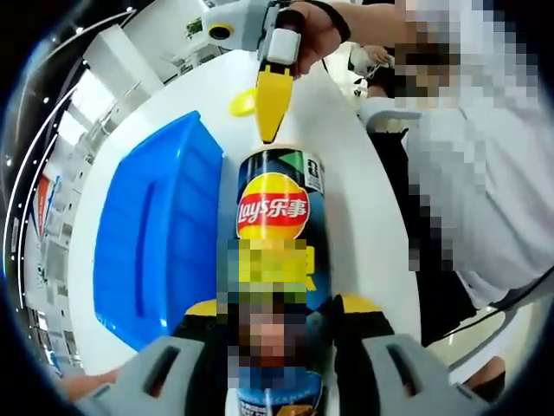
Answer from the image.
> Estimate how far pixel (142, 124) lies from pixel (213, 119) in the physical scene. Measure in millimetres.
Roughly 383 millimetres
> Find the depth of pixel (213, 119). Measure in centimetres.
Roughly 26.3 centimetres
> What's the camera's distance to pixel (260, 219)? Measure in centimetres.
Roughly 9.6 centimetres
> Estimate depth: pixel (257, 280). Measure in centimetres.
Roughly 8.0 centimetres
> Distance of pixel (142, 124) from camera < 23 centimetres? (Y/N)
N
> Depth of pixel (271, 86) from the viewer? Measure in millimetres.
Roughly 112 millimetres
